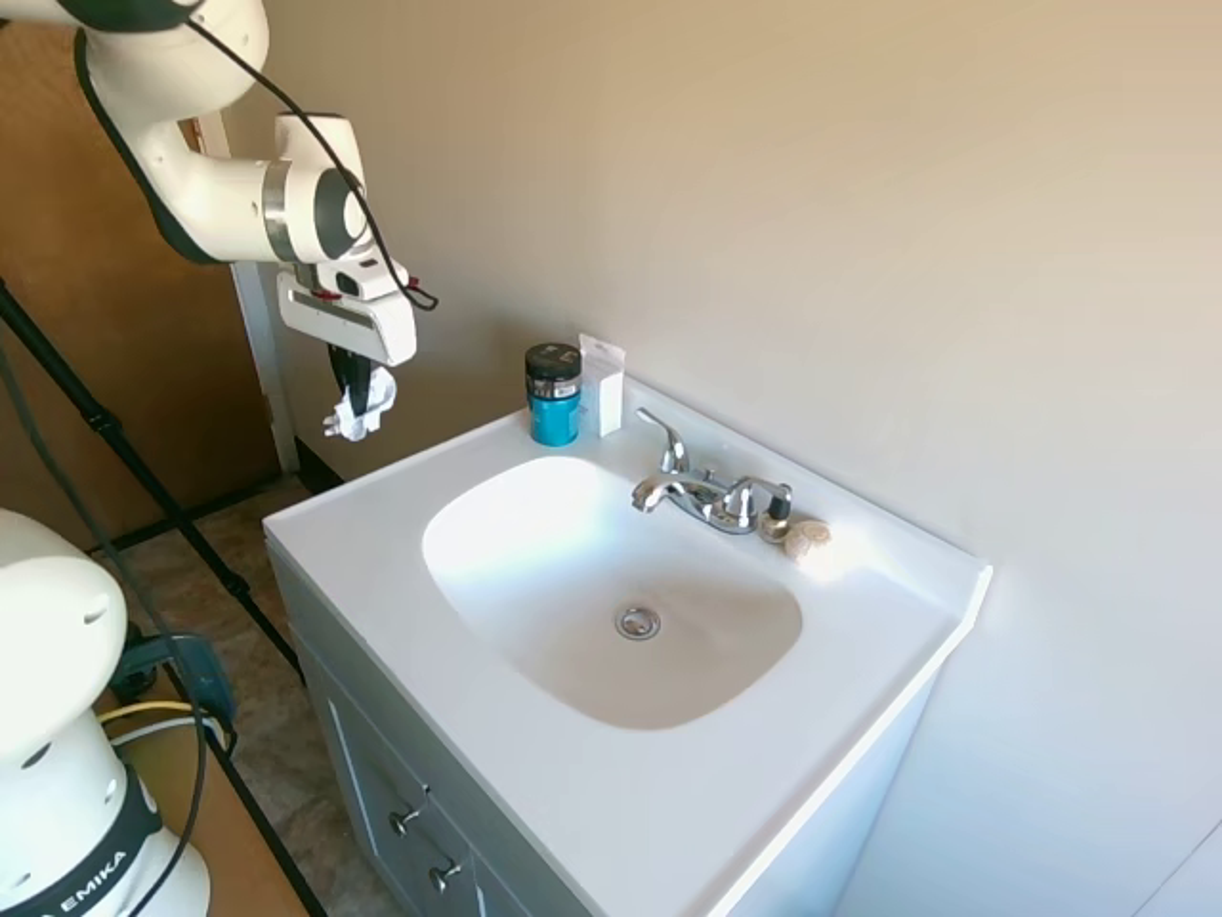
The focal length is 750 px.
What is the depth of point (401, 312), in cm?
83.0
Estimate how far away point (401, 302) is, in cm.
83.2
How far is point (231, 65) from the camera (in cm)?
50.4
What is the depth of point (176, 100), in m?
0.518
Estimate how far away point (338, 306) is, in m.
0.852
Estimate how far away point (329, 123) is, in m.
0.743
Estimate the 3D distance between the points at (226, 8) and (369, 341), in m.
0.400
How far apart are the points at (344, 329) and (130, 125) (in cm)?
32.0
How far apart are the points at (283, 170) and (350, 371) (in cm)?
26.4
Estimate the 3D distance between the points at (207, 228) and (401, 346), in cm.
22.0
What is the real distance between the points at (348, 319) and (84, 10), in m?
0.522
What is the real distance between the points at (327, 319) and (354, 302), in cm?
7.7
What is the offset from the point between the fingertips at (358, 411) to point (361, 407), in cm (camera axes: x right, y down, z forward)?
0.8, -0.4, -1.0
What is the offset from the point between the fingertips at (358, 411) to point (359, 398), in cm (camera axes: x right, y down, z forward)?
1.0, -1.5, -2.2
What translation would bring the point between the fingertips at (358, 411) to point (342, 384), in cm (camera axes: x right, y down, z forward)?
-1.0, -3.1, -2.6
